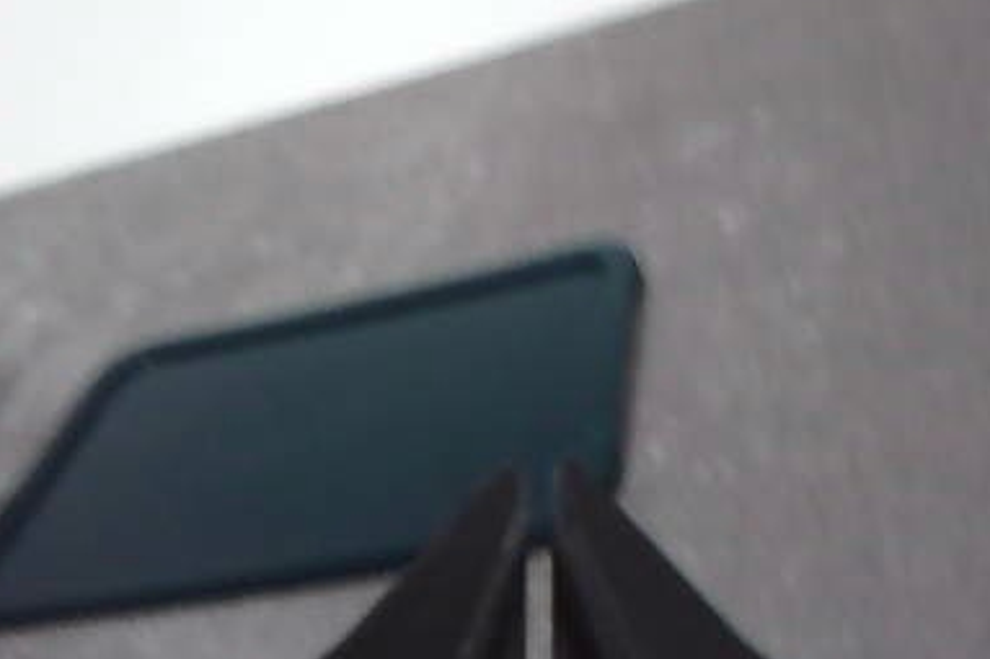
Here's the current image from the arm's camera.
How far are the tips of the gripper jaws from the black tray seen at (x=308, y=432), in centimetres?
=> 34.7 centimetres
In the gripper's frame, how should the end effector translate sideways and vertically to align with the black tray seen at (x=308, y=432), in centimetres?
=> left 8.7 centimetres and down 16.9 centimetres
